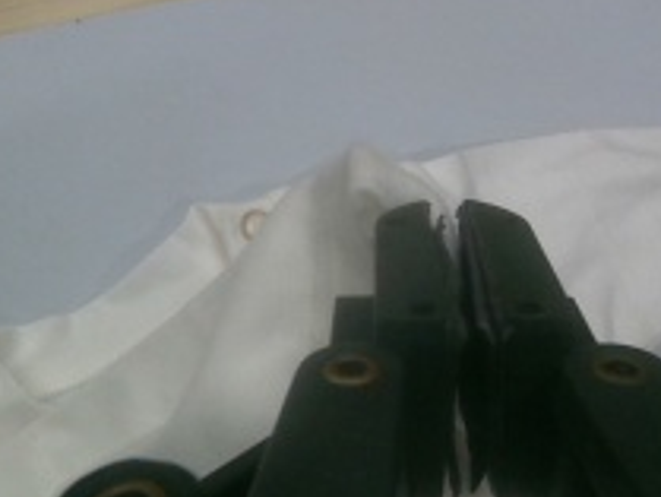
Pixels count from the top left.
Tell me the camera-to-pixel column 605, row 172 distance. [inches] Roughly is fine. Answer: ~12 in
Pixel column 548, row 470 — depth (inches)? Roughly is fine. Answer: ~3 in
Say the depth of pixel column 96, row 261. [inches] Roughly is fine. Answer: ~9 in
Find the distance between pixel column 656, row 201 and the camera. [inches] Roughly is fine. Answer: ~12 in
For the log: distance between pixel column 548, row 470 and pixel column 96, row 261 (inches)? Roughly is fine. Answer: ~8 in
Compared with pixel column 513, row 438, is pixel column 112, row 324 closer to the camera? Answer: No
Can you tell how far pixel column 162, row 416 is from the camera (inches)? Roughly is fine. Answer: ~9 in
